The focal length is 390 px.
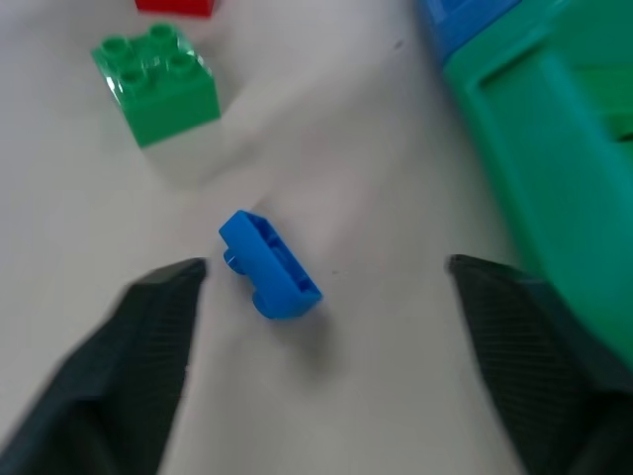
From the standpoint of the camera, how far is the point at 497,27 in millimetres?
114

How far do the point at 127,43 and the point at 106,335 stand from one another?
110 millimetres

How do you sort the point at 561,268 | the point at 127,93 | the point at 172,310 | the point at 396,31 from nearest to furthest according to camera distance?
the point at 172,310 → the point at 561,268 → the point at 127,93 → the point at 396,31

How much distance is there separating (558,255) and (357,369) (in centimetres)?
6.1

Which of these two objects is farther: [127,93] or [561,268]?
[127,93]

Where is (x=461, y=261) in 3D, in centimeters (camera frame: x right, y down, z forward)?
(3.7, 0.6, 9.7)

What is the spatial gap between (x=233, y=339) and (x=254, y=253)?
0.03 metres

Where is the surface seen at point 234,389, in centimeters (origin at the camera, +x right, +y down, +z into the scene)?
(-2.0, 4.1, 10.4)

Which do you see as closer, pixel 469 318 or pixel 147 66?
pixel 469 318

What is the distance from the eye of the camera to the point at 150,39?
134mm

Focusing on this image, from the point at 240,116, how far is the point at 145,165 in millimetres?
41

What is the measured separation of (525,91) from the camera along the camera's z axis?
0.362ft

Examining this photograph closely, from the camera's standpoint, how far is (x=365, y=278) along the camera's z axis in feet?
0.41

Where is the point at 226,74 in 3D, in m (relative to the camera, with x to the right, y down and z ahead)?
(-0.036, -0.069, 0.166)

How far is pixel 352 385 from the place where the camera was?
0.11m

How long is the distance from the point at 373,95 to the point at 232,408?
0.13m

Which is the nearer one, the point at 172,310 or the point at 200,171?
the point at 172,310

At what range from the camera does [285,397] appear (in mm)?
106

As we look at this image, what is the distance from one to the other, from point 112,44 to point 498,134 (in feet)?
0.43

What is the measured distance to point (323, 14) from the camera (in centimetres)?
18.7

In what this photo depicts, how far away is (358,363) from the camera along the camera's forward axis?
0.370 feet

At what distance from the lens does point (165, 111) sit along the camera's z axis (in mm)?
134

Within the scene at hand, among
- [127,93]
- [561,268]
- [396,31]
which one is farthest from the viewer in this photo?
[396,31]
